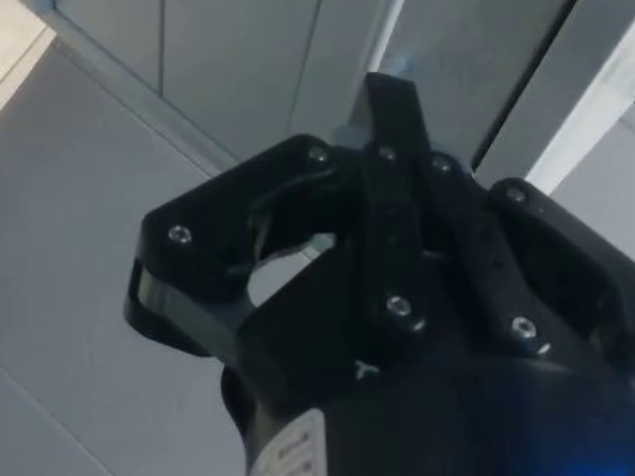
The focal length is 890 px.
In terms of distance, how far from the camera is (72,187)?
1.26 m

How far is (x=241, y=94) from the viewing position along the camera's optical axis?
0.39m

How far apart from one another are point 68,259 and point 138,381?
0.20 metres

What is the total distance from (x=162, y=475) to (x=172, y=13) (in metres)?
0.91

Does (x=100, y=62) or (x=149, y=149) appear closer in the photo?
(x=100, y=62)

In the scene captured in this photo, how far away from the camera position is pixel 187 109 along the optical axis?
0.43m

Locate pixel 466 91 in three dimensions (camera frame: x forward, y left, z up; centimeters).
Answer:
(29.4, -4.8, 4.7)

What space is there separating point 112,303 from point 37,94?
0.33 meters

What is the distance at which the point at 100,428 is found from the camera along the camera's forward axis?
3.937 ft

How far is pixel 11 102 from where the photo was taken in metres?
1.28

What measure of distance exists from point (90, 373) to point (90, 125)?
1.156 ft

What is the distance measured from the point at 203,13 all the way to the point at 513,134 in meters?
0.15

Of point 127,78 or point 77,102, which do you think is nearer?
point 127,78

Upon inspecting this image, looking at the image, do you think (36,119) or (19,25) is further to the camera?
(36,119)

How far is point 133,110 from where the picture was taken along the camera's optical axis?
1.26 metres

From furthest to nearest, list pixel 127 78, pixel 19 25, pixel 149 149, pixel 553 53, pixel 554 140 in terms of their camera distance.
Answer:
1. pixel 149 149
2. pixel 19 25
3. pixel 127 78
4. pixel 554 140
5. pixel 553 53

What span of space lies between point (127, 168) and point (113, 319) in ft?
0.70

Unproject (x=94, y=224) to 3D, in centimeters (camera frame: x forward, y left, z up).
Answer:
(124.7, 31.5, 2.0)

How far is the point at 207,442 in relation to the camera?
1.19 meters

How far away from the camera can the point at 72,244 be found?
1.25 meters

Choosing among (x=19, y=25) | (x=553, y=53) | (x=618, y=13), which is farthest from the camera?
(x=19, y=25)

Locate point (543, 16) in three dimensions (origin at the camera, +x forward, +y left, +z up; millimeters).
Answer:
(254, -62, 61)

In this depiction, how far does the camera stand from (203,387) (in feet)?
3.96
